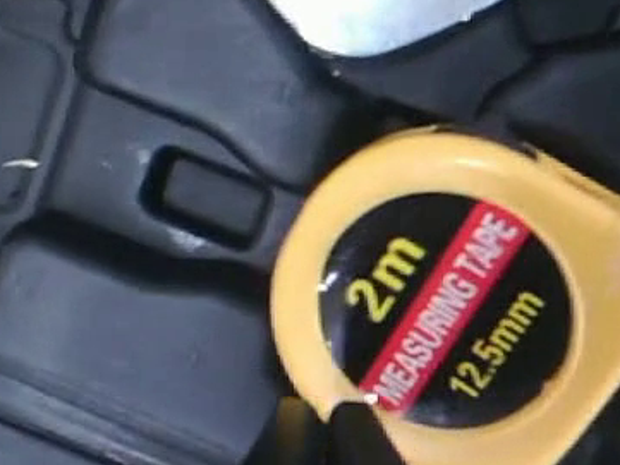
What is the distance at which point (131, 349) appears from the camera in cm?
15.5

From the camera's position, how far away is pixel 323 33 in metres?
0.148

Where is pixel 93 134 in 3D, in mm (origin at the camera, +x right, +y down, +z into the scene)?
(-44, -20, 174)

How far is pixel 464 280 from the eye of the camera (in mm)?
143

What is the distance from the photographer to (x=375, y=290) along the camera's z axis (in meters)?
0.145

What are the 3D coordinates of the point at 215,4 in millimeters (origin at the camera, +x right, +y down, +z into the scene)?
(-17, -40, 149)

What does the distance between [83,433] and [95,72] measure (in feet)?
0.222

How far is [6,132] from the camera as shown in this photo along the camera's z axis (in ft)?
0.592

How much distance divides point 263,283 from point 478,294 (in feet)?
0.139

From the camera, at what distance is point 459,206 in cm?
13.9

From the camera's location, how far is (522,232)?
5.46 inches

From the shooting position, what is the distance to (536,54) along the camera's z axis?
0.153 m

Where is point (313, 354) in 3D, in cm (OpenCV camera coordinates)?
(0.1, 2.1, 14.8)

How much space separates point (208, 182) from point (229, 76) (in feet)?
0.101

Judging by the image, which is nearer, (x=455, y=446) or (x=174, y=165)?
(x=455, y=446)

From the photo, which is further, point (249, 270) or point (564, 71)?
point (249, 270)

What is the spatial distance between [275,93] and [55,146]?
0.181 ft

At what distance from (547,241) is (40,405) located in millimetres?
98

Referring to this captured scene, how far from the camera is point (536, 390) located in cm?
14.5

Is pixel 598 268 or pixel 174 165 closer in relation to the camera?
pixel 598 268
